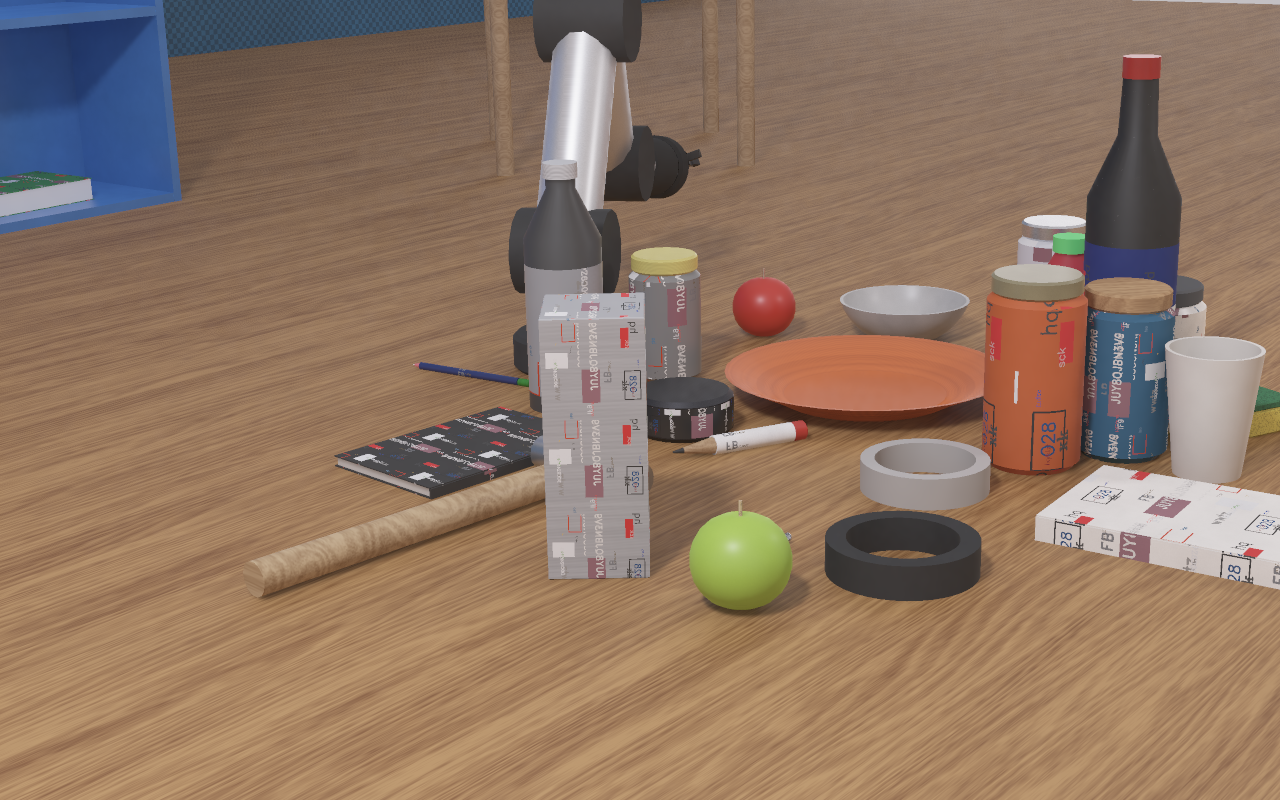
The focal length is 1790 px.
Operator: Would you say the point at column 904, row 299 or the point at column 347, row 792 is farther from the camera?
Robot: The point at column 904, row 299
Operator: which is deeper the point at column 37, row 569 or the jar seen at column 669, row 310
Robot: The jar seen at column 669, row 310
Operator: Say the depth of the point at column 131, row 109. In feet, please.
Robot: 8.7 feet
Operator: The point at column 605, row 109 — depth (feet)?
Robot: 5.6 feet
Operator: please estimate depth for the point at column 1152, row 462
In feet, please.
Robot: 4.6 feet
